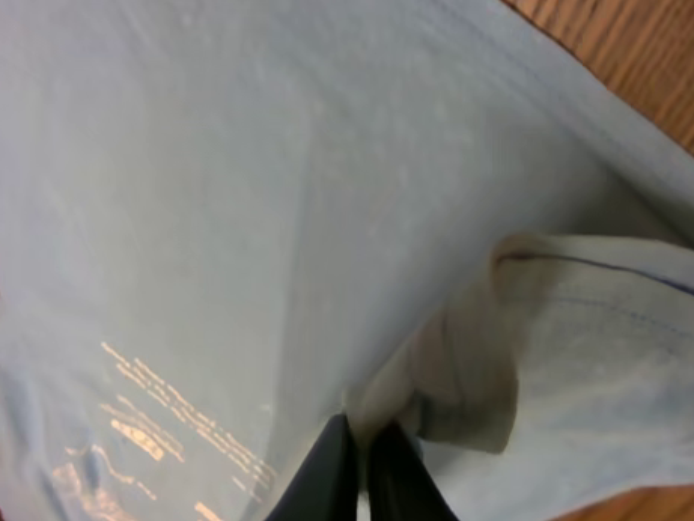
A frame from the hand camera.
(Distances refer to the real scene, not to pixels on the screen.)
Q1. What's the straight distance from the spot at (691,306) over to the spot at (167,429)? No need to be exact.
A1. 28 centimetres

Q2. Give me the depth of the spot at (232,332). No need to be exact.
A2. 24 centimetres

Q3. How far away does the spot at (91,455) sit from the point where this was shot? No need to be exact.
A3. 37 centimetres

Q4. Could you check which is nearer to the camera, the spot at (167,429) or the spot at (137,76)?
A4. the spot at (137,76)

